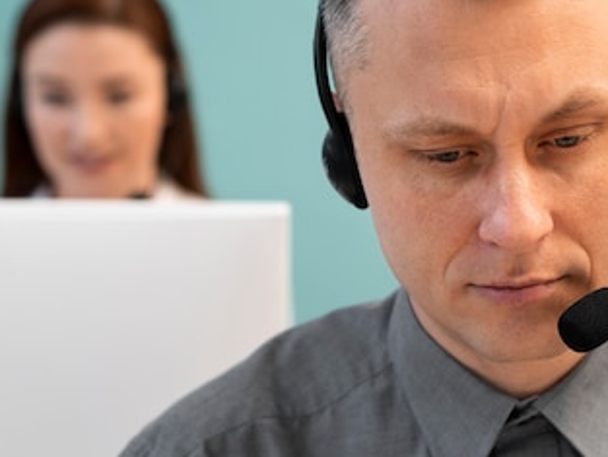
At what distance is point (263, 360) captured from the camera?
1.12 metres

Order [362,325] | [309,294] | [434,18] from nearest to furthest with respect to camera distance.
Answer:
[434,18] → [362,325] → [309,294]

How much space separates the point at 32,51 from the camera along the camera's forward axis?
8.45ft

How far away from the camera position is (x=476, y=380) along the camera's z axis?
107 centimetres

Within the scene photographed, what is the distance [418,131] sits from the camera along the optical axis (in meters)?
0.94

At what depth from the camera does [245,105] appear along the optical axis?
135 inches

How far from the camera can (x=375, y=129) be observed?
3.21 ft

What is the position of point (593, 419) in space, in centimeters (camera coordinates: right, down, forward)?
(22, 14, 105)

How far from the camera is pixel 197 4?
11.2 feet

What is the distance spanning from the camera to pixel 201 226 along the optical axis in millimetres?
1047

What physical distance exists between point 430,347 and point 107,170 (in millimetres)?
1547

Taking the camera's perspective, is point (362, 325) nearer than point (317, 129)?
Yes

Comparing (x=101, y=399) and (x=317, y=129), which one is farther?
(x=317, y=129)

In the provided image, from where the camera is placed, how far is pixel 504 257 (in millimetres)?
941

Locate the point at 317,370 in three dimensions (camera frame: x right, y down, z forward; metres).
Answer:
(0.01, 0.12, 1.14)

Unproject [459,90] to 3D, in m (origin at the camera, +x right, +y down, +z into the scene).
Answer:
(0.10, -0.09, 0.92)

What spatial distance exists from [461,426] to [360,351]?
0.44 ft

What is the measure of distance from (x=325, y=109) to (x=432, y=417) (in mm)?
252

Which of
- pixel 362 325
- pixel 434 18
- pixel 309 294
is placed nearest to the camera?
pixel 434 18

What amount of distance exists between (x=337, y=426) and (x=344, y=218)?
2286 millimetres

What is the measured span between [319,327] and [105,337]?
22 cm

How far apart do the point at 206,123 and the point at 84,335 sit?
8.01ft
